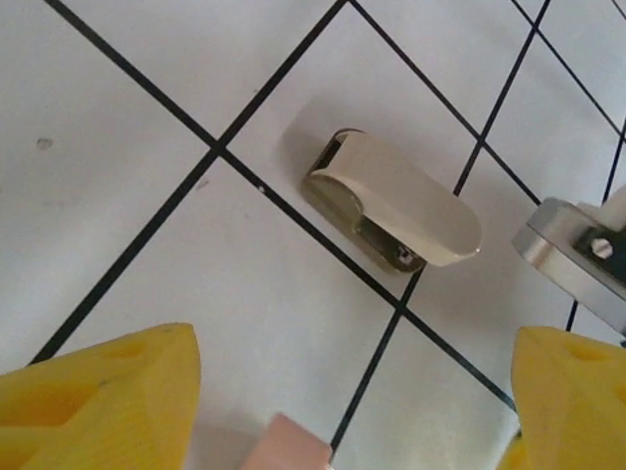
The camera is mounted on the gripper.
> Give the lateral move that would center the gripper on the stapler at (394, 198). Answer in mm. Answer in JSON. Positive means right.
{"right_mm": 15}
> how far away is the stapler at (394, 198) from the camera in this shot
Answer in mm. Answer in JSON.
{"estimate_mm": 197}
